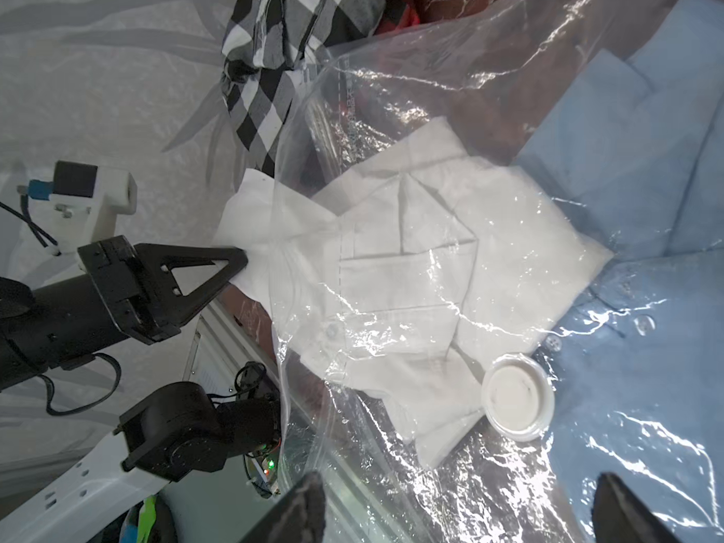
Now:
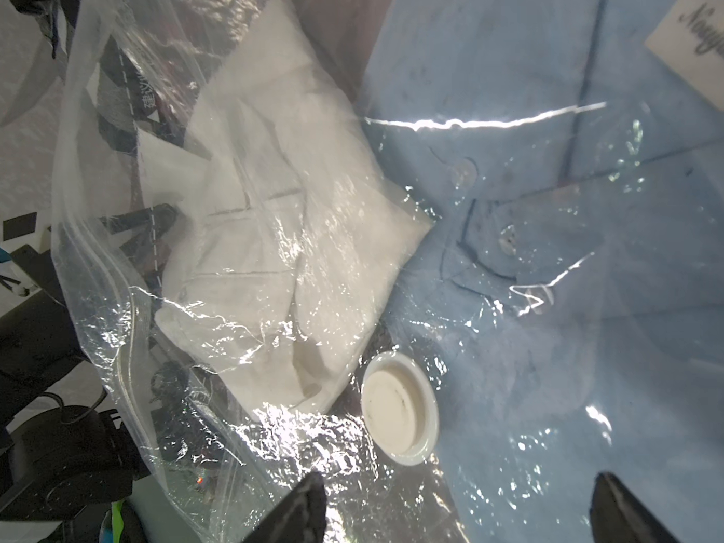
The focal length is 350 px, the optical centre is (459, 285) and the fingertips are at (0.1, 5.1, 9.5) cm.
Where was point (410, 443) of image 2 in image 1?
[531, 421]
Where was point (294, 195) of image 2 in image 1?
[466, 245]
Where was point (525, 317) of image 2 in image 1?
[632, 337]
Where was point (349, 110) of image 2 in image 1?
[533, 181]
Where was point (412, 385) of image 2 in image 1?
[536, 378]
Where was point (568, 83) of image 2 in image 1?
[673, 197]
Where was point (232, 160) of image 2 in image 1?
[387, 216]
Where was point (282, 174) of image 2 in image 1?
[449, 227]
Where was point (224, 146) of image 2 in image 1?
[379, 204]
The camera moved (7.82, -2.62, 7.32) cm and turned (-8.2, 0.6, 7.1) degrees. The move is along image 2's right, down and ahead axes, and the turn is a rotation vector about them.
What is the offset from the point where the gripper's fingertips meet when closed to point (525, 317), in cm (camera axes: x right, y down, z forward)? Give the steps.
Same point in image 1: (632, 337)
Lens distortion: small
With the camera's turn undone = (632, 337) rotated by (8.2, -0.6, -7.1) degrees = (628, 265)
Disparity in x = 628 − 525 = 103 px
Pixels from centre = 628 − 459 = 169 px
Depth = (focal length × move right − pixels from centre × move ahead) / disparity = (350 × 7.82 − 169 × 7.32) / 103 = (2737 − 1237.08) / 103 = 1499.92 / 103 = 14.6 cm
Right of the camera = (x − centre x) × depth / focal length = (525 − 459) × 14.6 / 350 = 2.8 cm
Down from the camera = (y − centre y) × depth / focal length = (317 − 285) × 14.6 / 350 = 1.3 cm
From the fingertips = (right, down, depth) − fingertips = (2.8, 1.3, 14.6) − (0.1, 5.1, 9.5) = (2.7, -3.8, 5.1) cm
Would closing now pinch that exact spot? no
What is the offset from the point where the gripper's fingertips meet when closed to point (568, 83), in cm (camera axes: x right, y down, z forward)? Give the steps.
Same point in image 1: (673, 197)
Lens distortion: small
With the camera's turn undone = (673, 197) rotated by (8.2, -0.6, -7.1) degrees = (663, 115)
Disparity in x = 663 − 568 = 95 px
Pixels from centre = 663 − 459 = 204 px
Depth = (focal length × move right − pixels from centre × move ahead) / disparity = (350 × 7.82 − 204 × 7.32) / 95 = (2737 − 1493.28) / 95 = 1243.72 / 95 = 13.1 cm
Right of the camera ≈ 4.1 cm
Down from the camera ≈ -7.0 cm
From the fingertips = (right, down, depth) − fingertips = (4.1, -7.0, 13.1) − (0.1, 5.1, 9.5) = (4.0, -12.1, 3.6) cm
Would closing now pinch that exact spot? no
